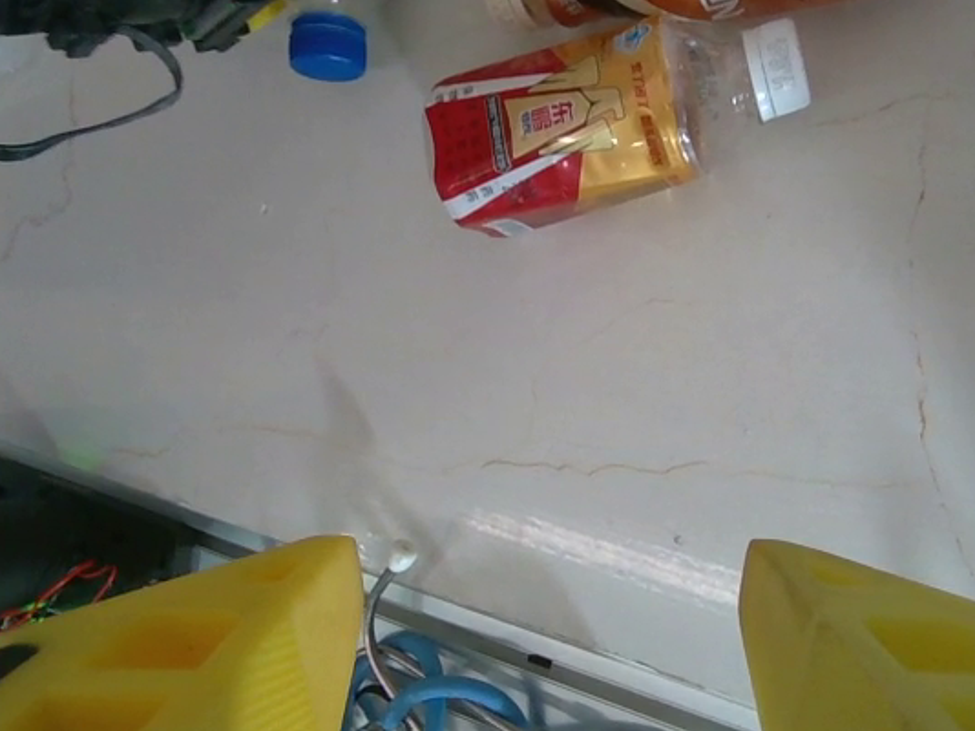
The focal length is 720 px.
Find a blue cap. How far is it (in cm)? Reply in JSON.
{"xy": [329, 42], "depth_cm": 29.0}
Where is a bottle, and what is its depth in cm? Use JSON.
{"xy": [548, 136], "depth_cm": 24.1}
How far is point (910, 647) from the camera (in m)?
0.07
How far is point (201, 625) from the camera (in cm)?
7.1
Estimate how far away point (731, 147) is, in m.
0.27
